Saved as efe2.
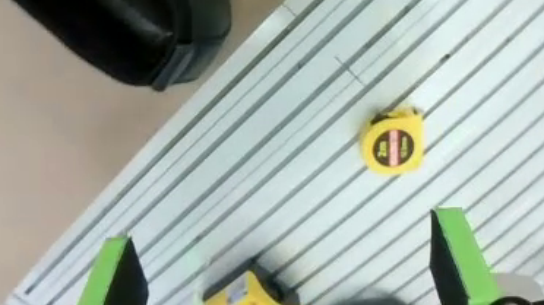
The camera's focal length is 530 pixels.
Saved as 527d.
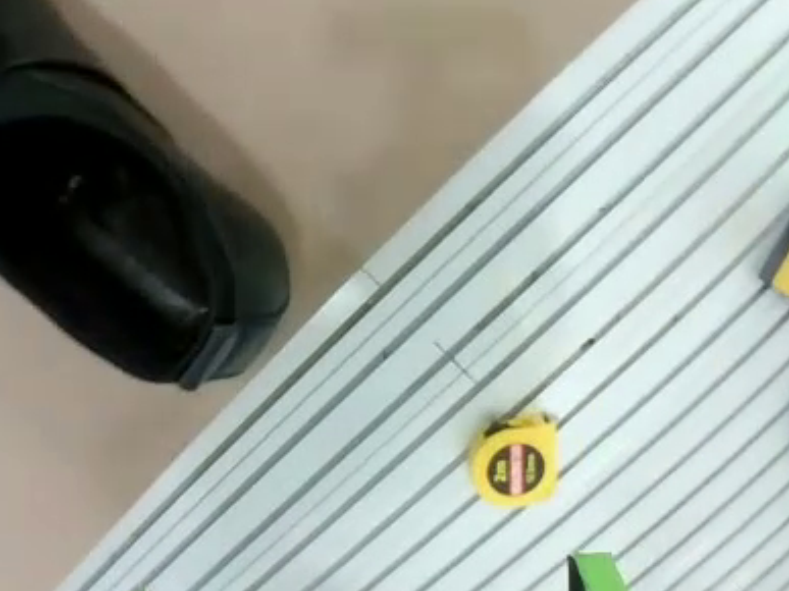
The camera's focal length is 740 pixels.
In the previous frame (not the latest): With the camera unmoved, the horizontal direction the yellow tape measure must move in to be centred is left.
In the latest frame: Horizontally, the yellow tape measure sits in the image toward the right.
